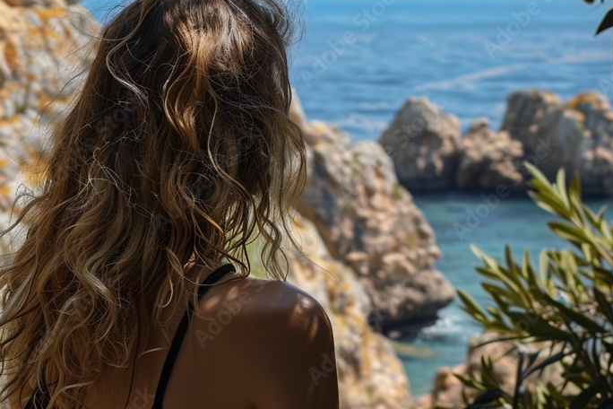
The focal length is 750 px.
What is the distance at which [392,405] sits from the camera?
16.7 feet

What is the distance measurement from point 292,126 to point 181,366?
32 centimetres

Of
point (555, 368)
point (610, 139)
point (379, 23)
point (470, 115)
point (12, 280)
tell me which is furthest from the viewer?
point (379, 23)

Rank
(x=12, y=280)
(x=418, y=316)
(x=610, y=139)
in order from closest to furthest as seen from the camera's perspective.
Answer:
(x=12, y=280)
(x=418, y=316)
(x=610, y=139)

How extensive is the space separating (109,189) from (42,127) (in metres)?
2.82

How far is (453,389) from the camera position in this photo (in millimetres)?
5381

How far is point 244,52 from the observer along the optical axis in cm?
84

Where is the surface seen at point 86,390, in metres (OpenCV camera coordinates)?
(-0.24, 0.21, 0.83)

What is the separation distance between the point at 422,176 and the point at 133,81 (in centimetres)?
1448

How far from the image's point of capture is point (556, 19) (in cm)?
3643

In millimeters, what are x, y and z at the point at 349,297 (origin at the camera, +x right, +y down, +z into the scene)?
(294, 628, 5089)

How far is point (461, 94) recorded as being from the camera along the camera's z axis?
26.6 m

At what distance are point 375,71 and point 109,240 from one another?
99.3 feet

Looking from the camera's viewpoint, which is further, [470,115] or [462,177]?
[470,115]

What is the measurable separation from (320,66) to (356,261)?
196 inches

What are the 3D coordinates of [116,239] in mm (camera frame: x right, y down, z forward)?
(-209, 39, 817)

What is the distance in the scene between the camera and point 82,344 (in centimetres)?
80

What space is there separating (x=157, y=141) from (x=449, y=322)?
10.9 metres

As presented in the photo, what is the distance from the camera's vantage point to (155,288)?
809 millimetres

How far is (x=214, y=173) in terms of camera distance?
829mm

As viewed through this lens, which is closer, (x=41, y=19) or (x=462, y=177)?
(x=41, y=19)

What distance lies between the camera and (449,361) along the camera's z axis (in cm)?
1105
